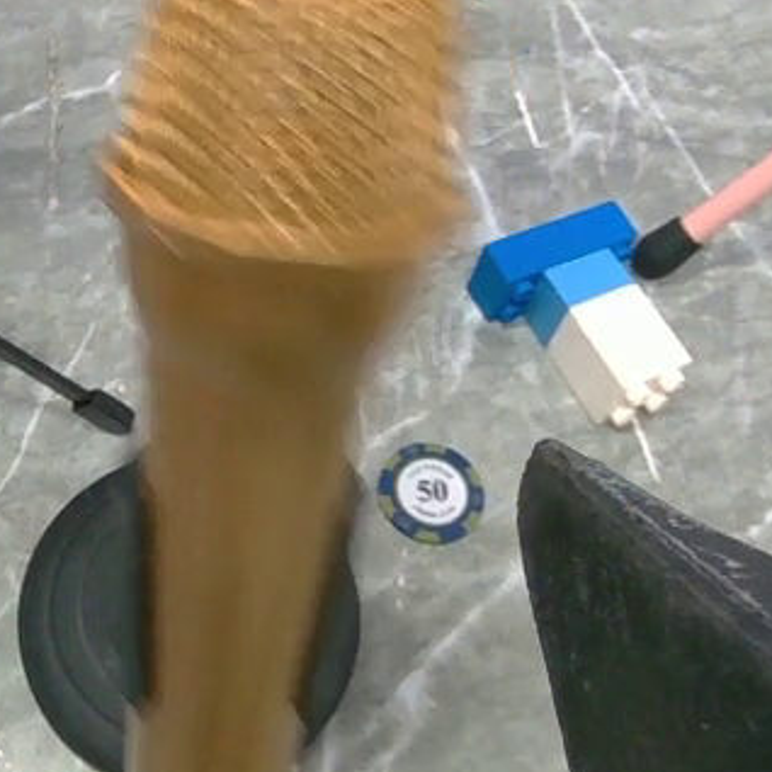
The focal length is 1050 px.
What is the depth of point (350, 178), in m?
0.129
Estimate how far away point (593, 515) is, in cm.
11.7
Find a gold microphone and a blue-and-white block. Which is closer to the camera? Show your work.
Gold microphone: at (282, 154), depth ≈ 12.8 cm
Blue-and-white block: at (617, 353), depth ≈ 39.6 cm
Comparison: 12.8 < 39.6
Closer: gold microphone
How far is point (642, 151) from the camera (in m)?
0.497
